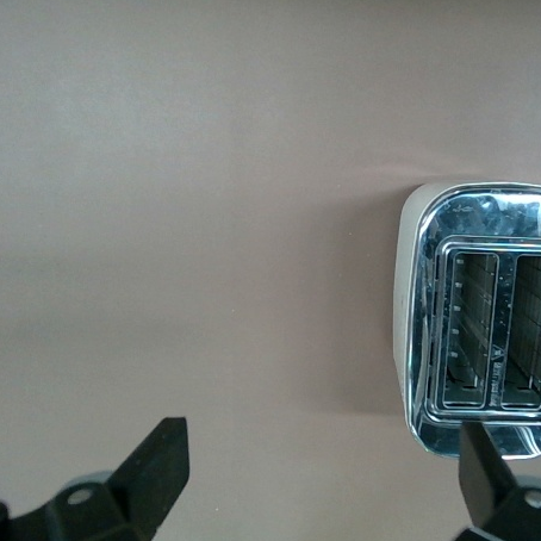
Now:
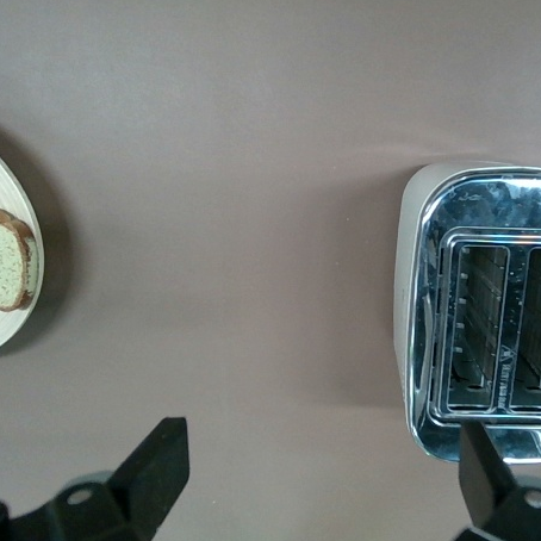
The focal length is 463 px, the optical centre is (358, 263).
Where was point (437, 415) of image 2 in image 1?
[434, 411]
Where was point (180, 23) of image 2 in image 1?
[200, 54]
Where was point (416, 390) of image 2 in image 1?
[414, 388]
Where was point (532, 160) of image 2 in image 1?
[520, 179]
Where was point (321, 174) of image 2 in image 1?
[326, 192]
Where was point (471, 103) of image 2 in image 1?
[464, 128]
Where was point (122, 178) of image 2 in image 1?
[141, 194]
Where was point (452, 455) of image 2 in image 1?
[450, 451]
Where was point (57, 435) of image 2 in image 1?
[68, 441]
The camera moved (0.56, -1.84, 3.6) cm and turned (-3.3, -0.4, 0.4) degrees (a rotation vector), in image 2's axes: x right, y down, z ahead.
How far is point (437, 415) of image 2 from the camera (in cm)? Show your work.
Same point in image 1: (434, 411)
Lens distortion: small
Corrected for the turn = (434, 411) rotated by (3.3, 0.4, -0.4) degrees = (437, 382)
Shift in y = 382 - 415 = -33 px
Pixels from centre = 382 - 263 = 119 px
Depth = (focal length * move down - pixels from centre * move ahead) / shift = (463 * (-1.84) - 119 * 3.6) / (-33) = (-851.92 - 428.4) / (-33) = -1280.32 / (-33) = 38.8 cm
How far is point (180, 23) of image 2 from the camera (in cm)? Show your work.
Same point in image 1: (200, 54)
Lens distortion: small
Corrected for the turn = (200, 54) rotated by (3.3, 0.4, -0.4) degrees = (198, 23)
Shift in x = 198 - 180 = 18 px
Pixels from centre = 198 - 358 = -160 px
Depth = (focal length * move right - pixels from centre * move ahead) / shift = (463 * 0.56 - (-160) * 3.6) / 18 = (259.28 - (-576)) / 18 = 835.28 / 18 = 46.4 cm
